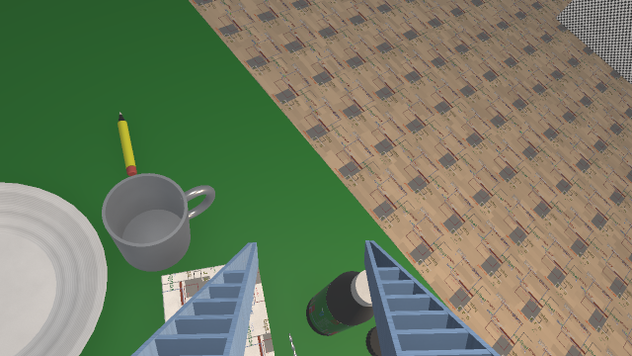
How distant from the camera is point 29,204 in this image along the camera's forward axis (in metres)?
0.429

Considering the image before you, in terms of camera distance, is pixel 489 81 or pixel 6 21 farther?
pixel 489 81

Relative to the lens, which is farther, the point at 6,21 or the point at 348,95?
the point at 348,95

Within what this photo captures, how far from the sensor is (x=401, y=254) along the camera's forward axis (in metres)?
0.530

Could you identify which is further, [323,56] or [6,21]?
[323,56]

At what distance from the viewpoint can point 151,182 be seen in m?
0.411

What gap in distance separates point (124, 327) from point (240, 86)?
1.173ft

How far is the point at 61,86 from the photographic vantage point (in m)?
0.521

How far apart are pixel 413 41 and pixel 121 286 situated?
5.583 feet

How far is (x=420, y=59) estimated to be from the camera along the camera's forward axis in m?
1.758

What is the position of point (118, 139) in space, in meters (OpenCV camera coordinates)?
(-0.256, -0.049, 0.506)

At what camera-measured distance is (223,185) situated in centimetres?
51.3

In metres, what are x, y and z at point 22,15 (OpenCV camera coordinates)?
(-0.417, -0.231, 0.557)

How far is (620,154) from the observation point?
1796 mm

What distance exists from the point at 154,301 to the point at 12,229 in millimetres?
170

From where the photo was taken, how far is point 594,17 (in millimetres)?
2057

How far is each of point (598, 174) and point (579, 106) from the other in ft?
1.250
